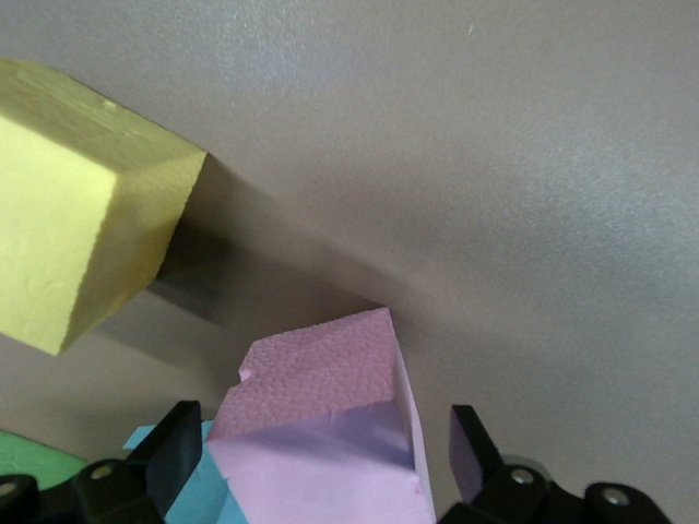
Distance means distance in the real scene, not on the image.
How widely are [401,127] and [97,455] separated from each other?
0.213 m

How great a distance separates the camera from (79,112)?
0.407 feet

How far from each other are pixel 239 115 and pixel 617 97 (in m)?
0.131

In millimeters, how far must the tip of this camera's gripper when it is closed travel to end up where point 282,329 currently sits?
44

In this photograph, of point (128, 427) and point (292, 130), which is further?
point (128, 427)

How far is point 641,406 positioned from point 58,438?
0.276 metres

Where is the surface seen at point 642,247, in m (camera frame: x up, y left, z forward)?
(0.007, -0.111, 0.161)

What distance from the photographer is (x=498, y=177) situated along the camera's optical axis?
0.505ft

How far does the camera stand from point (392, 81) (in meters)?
0.144

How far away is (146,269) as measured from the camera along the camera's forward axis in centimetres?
15.5

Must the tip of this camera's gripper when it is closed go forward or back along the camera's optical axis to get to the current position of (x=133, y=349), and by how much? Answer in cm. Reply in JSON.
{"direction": "forward", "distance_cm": 2.3}

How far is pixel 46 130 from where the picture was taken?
0.335 ft

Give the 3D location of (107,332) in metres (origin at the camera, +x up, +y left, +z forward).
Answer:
(-0.029, 0.108, 0.185)

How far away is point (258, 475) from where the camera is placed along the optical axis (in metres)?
0.128

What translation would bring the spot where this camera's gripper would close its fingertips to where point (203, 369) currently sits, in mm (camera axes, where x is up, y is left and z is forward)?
(16, 57, 25)

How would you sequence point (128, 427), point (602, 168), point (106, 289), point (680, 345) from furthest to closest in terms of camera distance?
point (128, 427) → point (680, 345) → point (602, 168) → point (106, 289)

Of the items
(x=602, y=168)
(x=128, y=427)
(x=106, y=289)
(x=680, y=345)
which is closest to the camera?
(x=106, y=289)

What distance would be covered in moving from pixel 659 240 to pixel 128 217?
7.25 inches

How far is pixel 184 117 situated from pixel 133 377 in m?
0.119

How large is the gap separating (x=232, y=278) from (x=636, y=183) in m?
0.158

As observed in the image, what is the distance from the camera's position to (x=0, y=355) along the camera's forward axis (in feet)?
0.628

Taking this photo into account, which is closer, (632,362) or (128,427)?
(632,362)

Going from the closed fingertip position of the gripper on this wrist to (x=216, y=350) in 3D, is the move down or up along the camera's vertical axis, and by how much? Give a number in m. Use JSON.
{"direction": "up", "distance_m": 0.025}

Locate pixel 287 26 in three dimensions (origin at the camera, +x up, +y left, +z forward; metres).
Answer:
(0.080, 0.022, 0.140)

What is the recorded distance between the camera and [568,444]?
0.640ft

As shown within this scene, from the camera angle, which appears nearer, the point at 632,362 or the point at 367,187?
the point at 367,187

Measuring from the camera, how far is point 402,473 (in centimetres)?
12.7
